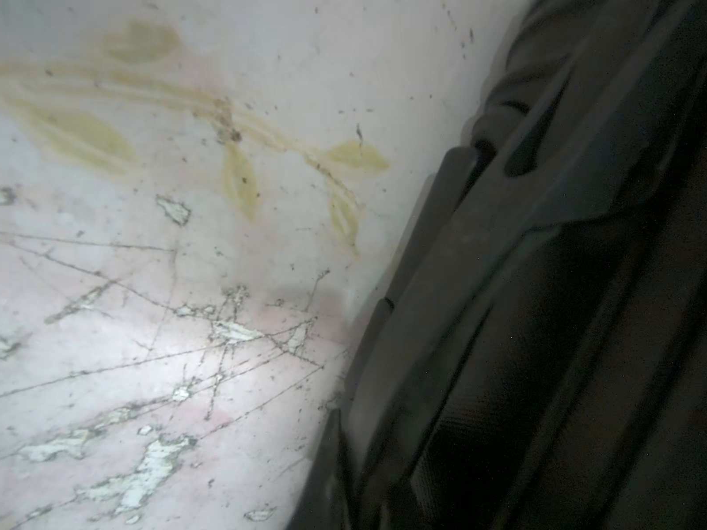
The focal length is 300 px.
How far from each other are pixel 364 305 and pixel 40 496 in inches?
5.12

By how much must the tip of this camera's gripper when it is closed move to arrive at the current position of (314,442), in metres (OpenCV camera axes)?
(-0.021, 0.032, 0.051)

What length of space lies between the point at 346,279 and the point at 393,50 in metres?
0.085

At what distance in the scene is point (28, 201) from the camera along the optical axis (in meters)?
0.083

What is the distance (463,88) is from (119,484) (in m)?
0.200

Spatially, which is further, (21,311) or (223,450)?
(223,450)

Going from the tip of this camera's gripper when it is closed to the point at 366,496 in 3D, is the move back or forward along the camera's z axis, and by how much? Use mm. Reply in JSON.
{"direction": "back", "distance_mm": 28}

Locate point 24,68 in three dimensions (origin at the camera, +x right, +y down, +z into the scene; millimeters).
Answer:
(-83, -47, 76)

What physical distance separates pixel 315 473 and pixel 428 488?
11.7 centimetres

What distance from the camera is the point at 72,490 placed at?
10.8 cm

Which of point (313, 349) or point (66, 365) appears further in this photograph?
point (313, 349)

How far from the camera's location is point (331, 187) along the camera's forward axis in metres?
0.114

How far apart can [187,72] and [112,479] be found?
13.6 centimetres

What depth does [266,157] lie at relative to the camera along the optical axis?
0.103 m

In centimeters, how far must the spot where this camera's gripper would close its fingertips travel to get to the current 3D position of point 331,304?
4.8

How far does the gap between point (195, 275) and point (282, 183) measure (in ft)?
0.140

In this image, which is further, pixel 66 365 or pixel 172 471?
pixel 172 471

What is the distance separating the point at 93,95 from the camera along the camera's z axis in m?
0.082

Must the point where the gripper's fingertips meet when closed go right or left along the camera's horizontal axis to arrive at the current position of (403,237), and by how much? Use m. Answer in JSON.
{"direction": "right", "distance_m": 0.021}

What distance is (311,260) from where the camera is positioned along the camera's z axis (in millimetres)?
120

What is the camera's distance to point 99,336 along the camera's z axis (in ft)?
0.322

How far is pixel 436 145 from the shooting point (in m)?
0.127

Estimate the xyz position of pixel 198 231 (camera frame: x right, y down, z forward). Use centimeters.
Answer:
(-5.2, -1.1, 10.1)

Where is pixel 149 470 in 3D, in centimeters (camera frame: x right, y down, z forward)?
(-7.8, 7.4, 11.7)

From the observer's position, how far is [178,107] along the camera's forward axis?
3.53 inches
